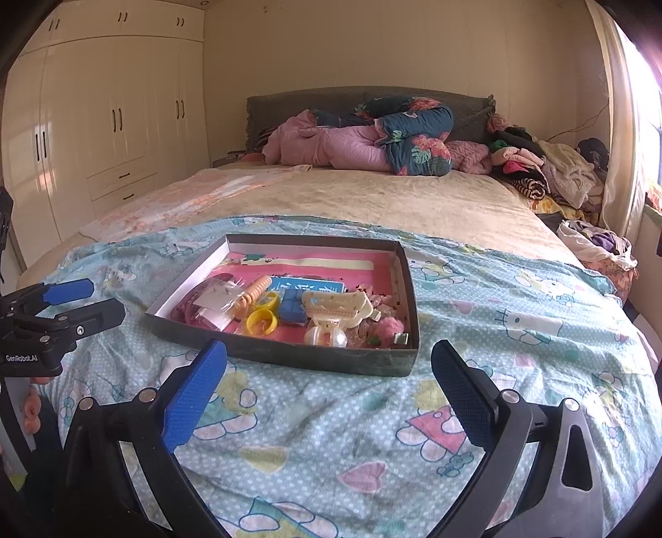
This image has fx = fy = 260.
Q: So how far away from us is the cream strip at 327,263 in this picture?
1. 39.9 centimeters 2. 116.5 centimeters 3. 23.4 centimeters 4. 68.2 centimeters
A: 1
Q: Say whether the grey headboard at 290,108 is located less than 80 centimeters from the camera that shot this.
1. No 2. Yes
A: 1
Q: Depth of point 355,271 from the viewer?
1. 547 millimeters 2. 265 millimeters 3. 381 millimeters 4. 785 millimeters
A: 3
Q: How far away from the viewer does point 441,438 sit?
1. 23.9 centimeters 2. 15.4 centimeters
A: 2
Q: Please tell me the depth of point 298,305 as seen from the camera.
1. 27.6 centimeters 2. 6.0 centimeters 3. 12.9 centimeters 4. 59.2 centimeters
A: 1
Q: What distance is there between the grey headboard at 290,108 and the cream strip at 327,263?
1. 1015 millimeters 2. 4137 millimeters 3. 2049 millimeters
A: 3
